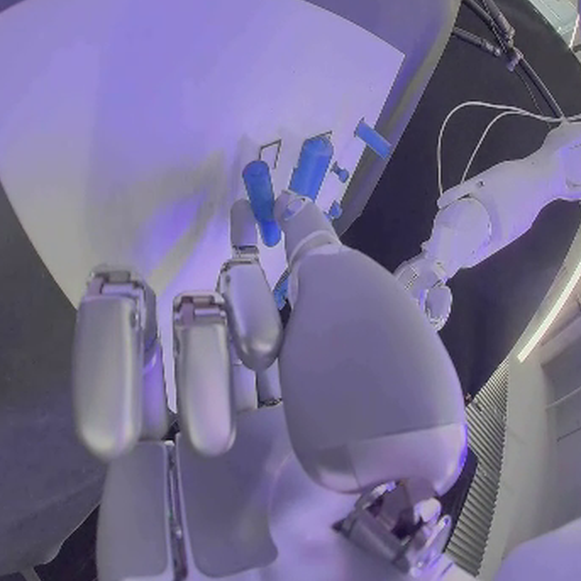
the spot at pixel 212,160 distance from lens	106 mm
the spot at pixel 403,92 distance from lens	321 mm
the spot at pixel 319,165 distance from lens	146 mm
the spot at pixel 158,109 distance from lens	66 mm
